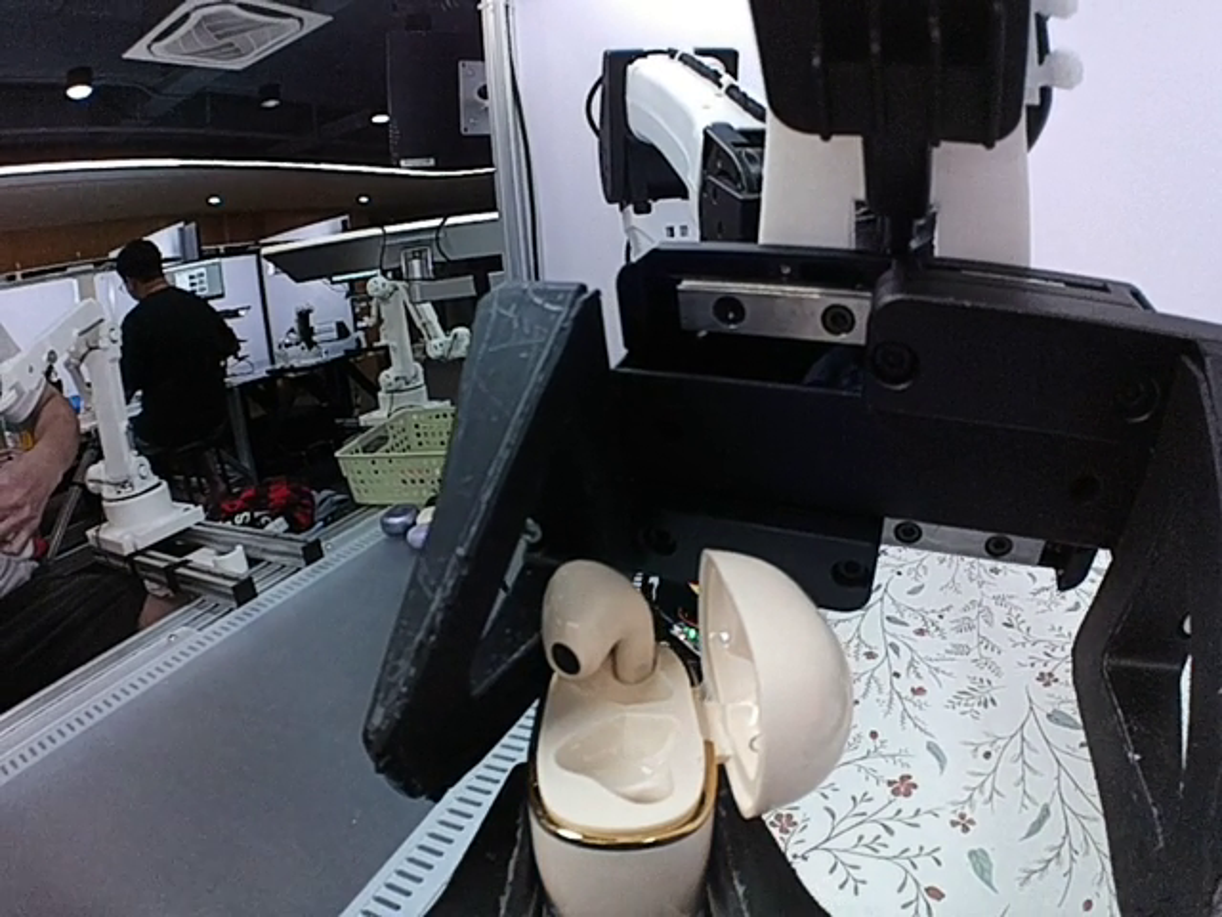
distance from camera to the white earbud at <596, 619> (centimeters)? 8.9 cm.
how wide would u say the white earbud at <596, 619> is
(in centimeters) 1.6 cm.
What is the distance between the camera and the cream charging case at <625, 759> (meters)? 0.075 m.
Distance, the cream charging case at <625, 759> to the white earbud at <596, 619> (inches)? 0.8 in.
